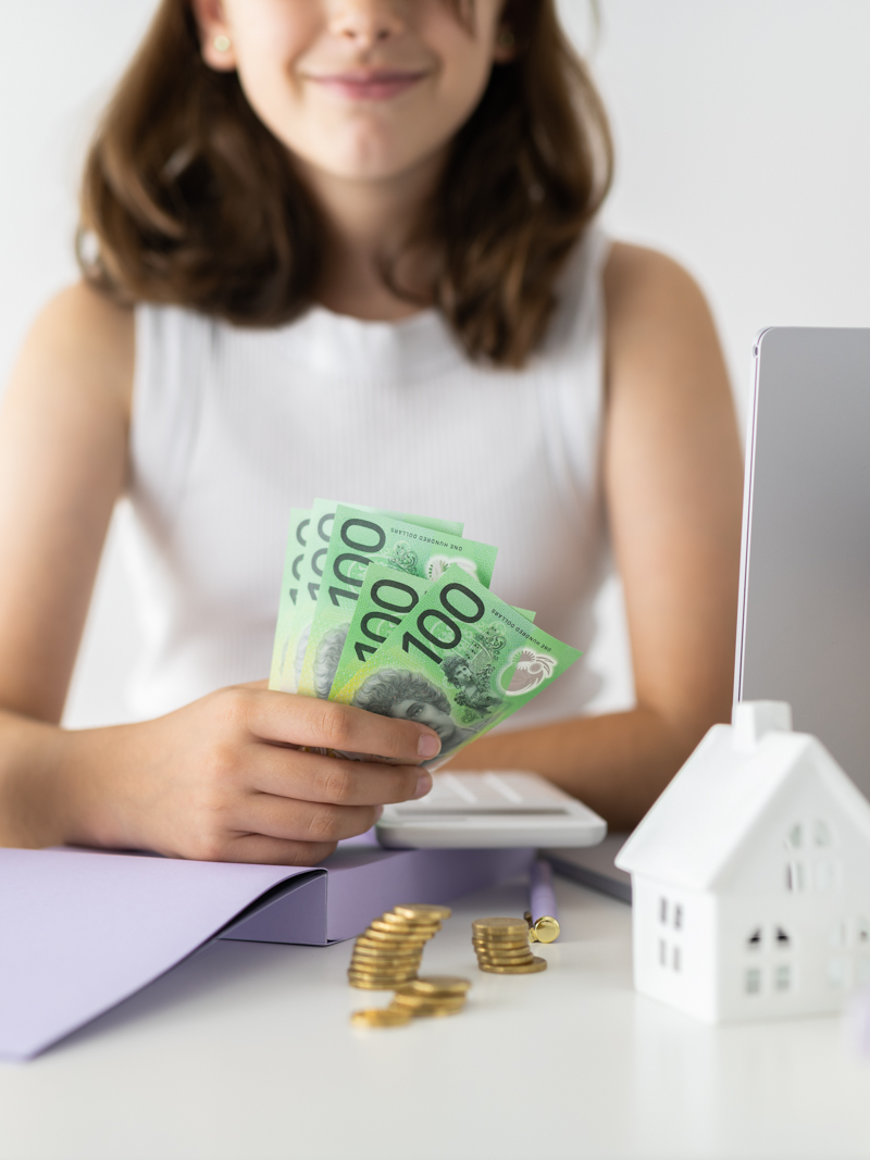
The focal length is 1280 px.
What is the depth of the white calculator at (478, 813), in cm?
83.0
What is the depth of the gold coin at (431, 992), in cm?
59.2
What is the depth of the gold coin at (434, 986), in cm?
60.3
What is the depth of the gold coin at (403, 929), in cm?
63.7
